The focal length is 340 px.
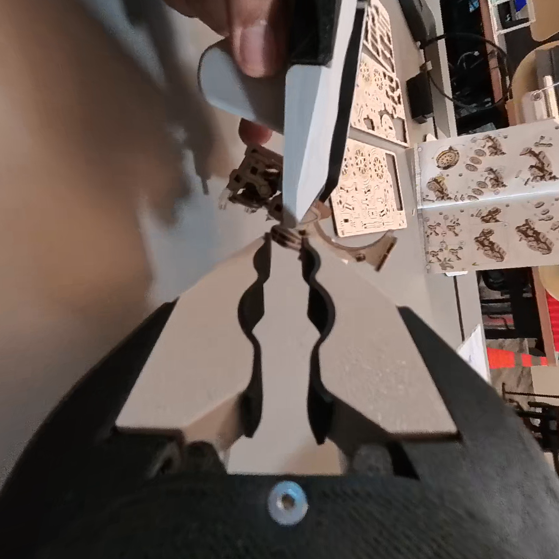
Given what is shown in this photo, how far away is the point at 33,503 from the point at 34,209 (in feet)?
0.347

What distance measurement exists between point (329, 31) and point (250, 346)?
0.099 meters

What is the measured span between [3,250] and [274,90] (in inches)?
4.42

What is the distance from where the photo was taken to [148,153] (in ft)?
0.532

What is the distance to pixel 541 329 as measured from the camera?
5.089 feet

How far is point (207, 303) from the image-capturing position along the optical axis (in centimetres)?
9.5

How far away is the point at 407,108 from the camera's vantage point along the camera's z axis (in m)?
0.464

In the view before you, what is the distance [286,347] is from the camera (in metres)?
0.222

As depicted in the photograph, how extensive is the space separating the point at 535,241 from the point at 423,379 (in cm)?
43.2

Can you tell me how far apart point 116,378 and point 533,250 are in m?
0.473

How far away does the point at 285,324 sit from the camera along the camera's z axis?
0.224 meters

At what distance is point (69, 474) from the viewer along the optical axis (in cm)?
5.9

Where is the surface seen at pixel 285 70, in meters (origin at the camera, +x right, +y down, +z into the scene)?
(0.003, -0.080, 0.127)

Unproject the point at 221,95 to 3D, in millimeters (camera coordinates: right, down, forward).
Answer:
(-23, -75, 136)

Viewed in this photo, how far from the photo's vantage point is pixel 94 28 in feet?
0.486

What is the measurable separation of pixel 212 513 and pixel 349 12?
151 mm

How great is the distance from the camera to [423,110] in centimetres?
46.3

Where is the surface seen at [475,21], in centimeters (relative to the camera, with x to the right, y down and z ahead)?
(101.9, -134.0, 168.3)
